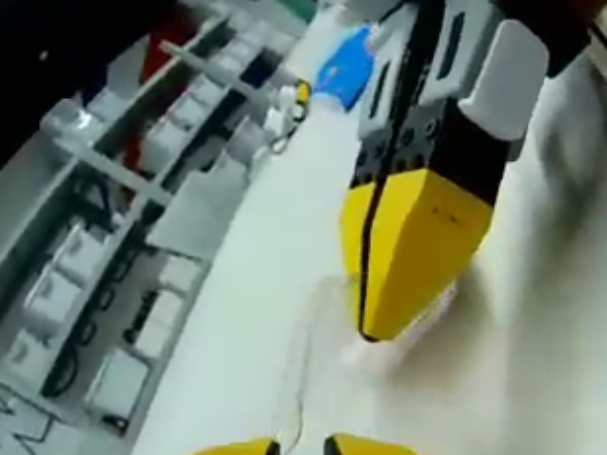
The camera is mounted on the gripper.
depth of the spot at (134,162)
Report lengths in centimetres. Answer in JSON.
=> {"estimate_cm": 313.7}
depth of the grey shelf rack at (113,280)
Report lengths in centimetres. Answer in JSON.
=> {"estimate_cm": 265.2}
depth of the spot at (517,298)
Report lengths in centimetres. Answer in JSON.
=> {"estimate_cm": 14.7}
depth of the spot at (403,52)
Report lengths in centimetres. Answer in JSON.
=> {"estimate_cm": 14.6}
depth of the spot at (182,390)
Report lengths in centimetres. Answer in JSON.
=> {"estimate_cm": 70.8}
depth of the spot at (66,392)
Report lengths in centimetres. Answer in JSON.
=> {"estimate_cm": 217.3}
